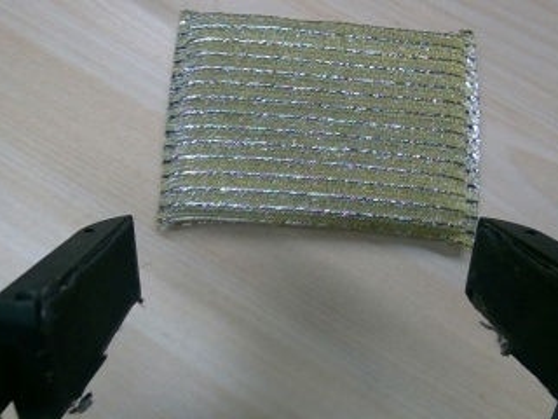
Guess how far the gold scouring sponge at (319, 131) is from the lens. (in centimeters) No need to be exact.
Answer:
About 15 cm from the camera.
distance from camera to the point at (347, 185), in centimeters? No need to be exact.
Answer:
Its depth is about 15 cm.
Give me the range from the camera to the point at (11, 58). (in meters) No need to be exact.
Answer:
I'd say 0.17 m.
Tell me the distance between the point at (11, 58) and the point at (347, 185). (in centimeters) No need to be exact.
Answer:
approx 16 cm
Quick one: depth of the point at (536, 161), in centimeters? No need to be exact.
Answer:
Maybe 17 cm.
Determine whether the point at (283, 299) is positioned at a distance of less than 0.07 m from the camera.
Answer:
no
